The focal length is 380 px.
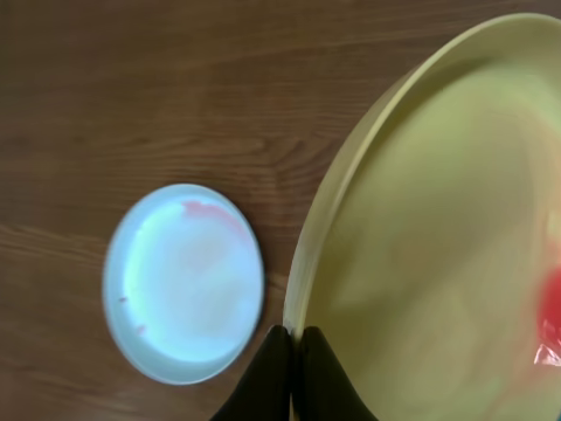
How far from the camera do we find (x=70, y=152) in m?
0.482

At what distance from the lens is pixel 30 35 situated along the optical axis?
0.552 meters

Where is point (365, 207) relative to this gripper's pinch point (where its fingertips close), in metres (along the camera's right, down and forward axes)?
(0.020, -0.035, 0.008)

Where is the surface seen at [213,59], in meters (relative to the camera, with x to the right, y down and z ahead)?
(-0.070, -0.159, 0.402)

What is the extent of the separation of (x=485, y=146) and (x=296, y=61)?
27.0cm

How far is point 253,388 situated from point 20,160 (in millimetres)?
586

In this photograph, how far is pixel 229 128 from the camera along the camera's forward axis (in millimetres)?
382

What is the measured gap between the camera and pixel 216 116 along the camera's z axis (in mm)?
390

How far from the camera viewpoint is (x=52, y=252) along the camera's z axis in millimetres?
474

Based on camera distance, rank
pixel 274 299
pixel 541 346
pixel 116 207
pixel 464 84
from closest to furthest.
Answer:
pixel 464 84 → pixel 541 346 → pixel 274 299 → pixel 116 207

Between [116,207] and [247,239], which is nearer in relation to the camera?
[247,239]

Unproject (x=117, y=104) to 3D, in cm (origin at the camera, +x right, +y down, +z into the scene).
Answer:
(-19.3, -12.5, 45.6)

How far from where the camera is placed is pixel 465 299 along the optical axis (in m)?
0.124

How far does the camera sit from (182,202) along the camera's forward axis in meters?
0.381

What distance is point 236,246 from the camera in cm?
35.2

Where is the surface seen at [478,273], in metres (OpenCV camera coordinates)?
(0.067, 0.021, 0.125)

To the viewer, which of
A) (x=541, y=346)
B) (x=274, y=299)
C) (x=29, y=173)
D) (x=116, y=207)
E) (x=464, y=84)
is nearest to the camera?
(x=464, y=84)

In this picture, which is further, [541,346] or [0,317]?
[0,317]

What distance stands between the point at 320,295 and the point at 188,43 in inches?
15.51

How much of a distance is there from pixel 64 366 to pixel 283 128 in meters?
0.367

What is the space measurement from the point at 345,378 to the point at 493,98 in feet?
0.340

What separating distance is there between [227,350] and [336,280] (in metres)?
0.271

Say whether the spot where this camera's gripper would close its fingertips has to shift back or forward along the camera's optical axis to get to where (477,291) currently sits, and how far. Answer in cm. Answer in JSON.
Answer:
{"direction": "forward", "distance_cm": 3.0}

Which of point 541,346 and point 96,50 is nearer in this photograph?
point 541,346

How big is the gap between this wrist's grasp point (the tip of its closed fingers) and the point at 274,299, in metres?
0.247

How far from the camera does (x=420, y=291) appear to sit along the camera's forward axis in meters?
0.116

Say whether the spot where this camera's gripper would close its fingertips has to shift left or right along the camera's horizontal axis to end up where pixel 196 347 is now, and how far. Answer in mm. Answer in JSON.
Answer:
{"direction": "left", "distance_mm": 81}
